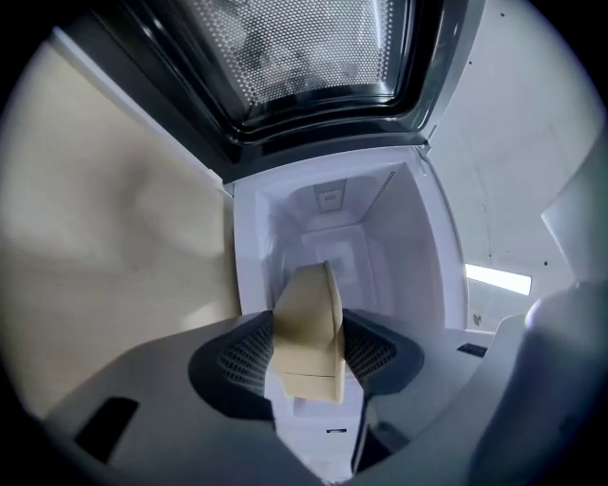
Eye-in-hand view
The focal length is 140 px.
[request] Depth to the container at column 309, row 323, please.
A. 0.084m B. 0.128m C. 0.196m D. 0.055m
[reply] A. 0.084m
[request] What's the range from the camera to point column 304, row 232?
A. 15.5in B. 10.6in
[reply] A. 15.5in
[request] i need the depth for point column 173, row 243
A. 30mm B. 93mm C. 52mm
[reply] B. 93mm
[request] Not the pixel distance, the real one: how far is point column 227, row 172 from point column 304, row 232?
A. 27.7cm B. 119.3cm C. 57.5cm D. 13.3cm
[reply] A. 27.7cm
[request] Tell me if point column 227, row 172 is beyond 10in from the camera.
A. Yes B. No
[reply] B. No
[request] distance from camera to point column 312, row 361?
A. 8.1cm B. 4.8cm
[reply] A. 8.1cm
